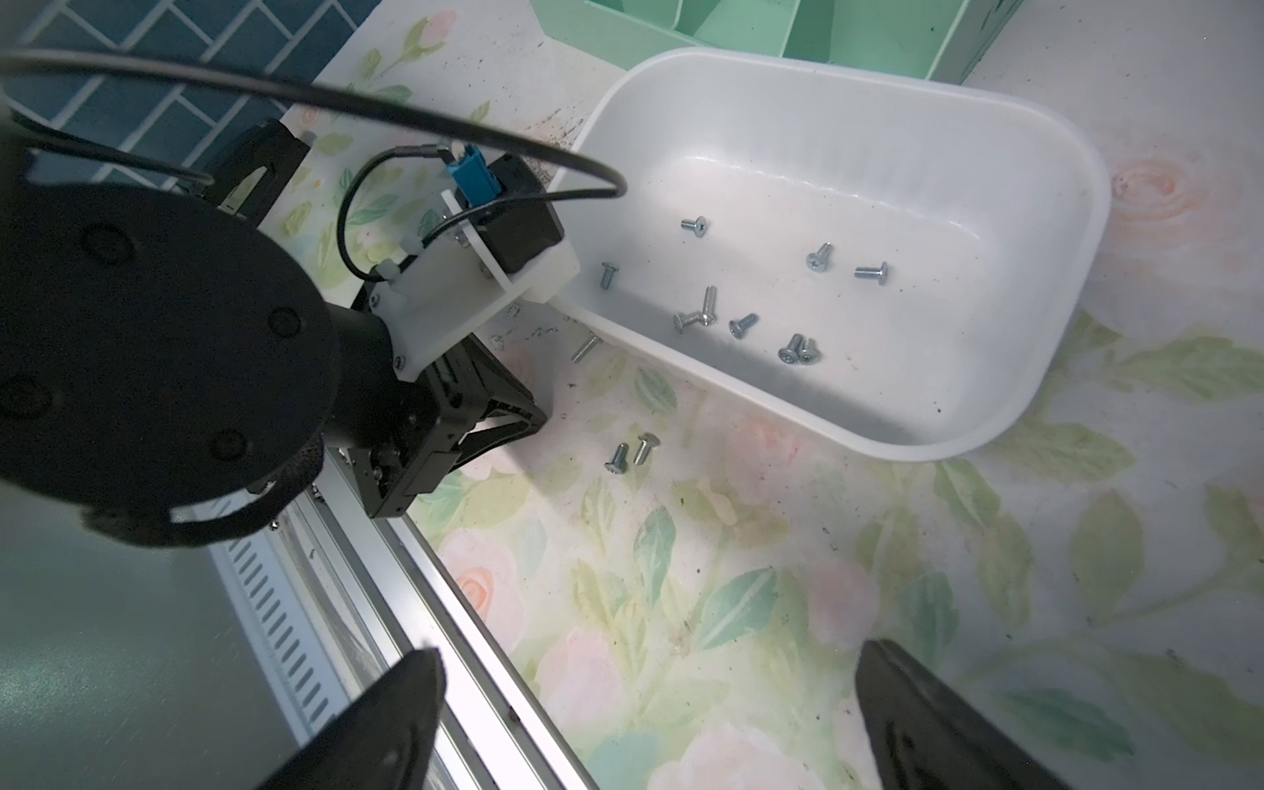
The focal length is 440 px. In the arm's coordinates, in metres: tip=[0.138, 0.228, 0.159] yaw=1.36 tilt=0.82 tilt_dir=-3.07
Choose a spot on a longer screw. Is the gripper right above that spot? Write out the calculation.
Longer screw: at (866, 272)
Going straight down, the gripper lands at: (721, 605)
Error right in the image ≈ 0.092 m
Error up in the image ≈ 0.166 m
Image right, in the arm's axes = (cos(yaw), sin(yaw)) = (cos(1.36), sin(1.36)) = (0.209, 0.978)
Image up, in the arm's axes = (-sin(yaw), cos(yaw)) = (-0.978, 0.209)
Move = error right × image right + error up × image up = 0.092 × (0.209, 0.978) + 0.166 × (-0.978, 0.209) = (-0.143, 0.125) m
New position = tip + move = (0.138, 0.228) + (-0.143, 0.125) = (-0.005, 0.353) m
Distance to move = √((-0.143)² + 0.125²) = 0.190 m
Lined up (within 0.02 m)? 0.190 ≥ 0.02, so no
